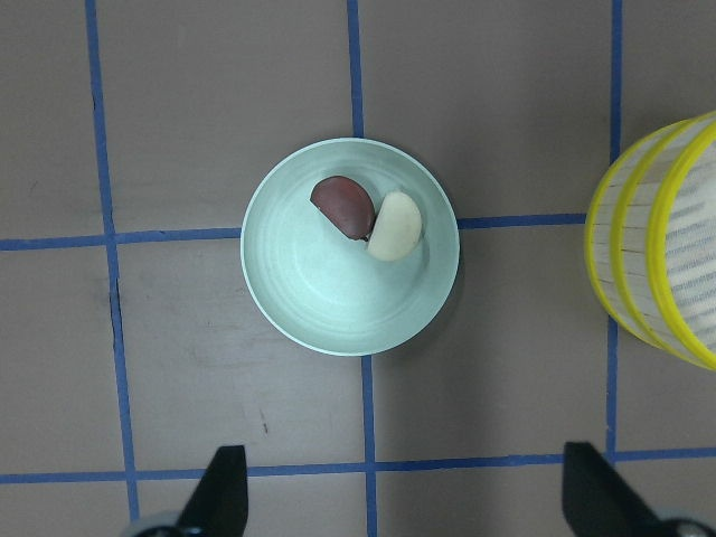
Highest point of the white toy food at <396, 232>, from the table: 1.6 inches
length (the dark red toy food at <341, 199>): 2.4 inches
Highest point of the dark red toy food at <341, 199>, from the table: 1.7 inches
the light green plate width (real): 7.8 inches
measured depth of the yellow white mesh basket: 15.0 inches
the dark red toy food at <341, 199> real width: 1.6 inches
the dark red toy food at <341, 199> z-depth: 17.7 inches
